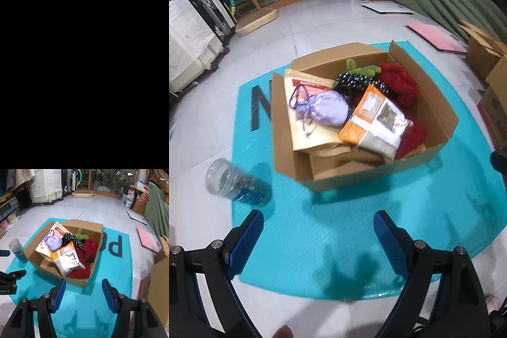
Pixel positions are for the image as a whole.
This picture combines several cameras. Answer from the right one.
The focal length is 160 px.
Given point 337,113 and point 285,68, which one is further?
point 285,68

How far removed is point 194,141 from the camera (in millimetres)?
429

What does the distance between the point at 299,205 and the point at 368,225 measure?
0.436 feet

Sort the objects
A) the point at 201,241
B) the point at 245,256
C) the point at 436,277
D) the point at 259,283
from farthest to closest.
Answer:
1. the point at 201,241
2. the point at 259,283
3. the point at 436,277
4. the point at 245,256

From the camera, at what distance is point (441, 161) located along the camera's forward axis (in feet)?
0.92

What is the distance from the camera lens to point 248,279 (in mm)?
248

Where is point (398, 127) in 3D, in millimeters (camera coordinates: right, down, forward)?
(97, -64, 235)

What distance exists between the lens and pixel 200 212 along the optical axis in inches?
12.92

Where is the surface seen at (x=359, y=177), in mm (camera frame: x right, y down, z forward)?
(32, 12, 237)

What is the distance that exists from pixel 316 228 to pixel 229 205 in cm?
22.8

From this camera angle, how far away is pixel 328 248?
0.853ft

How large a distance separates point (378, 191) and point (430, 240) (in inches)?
5.49

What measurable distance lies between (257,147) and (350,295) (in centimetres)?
37.7

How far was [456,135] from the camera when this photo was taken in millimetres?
289

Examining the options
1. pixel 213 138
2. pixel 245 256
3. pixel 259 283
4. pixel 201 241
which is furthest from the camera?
pixel 213 138

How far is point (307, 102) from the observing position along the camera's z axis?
0.22 meters

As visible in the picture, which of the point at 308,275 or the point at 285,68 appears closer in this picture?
the point at 308,275

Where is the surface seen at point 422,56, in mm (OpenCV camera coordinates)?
(295, -364, 378)

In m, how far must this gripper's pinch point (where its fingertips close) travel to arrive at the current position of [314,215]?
0.16

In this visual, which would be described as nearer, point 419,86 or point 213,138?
point 419,86

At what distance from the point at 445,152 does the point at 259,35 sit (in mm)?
1182

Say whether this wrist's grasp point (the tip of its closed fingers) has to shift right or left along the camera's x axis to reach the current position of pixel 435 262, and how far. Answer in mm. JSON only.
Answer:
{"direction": "right", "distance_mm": 69}

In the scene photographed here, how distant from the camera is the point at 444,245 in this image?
22.8 cm

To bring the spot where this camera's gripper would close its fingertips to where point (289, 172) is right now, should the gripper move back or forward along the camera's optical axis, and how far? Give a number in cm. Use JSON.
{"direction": "forward", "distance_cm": 7.4}

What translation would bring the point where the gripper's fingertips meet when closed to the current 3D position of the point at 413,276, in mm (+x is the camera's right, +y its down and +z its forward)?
(51, 14, -76)

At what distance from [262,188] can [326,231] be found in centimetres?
14.3

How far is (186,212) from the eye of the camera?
1.108 ft
